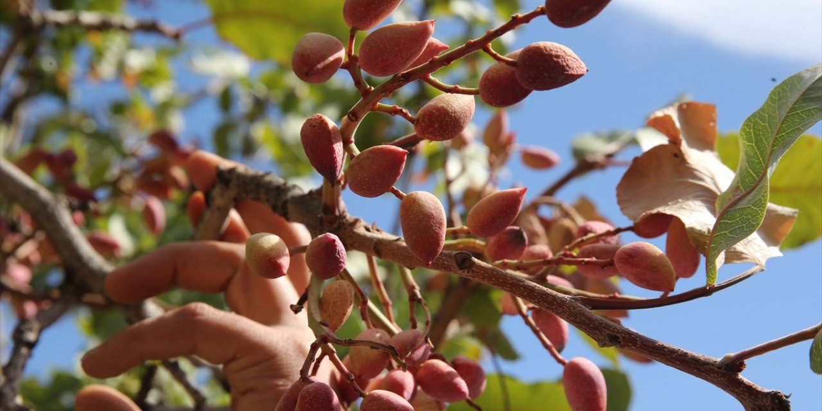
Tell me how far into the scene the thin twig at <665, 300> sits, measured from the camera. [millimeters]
I'd say 293 millimeters.
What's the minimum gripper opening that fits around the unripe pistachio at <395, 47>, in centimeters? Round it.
Close to 1 centimeter.
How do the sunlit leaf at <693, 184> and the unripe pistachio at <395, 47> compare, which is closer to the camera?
The unripe pistachio is nearer.
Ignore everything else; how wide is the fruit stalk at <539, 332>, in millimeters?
2 millimeters, roughly.
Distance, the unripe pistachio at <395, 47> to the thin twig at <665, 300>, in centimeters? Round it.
Roughly 10 centimeters in a straight line.
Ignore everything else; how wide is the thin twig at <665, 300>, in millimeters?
About 2 millimeters, judging by the image.
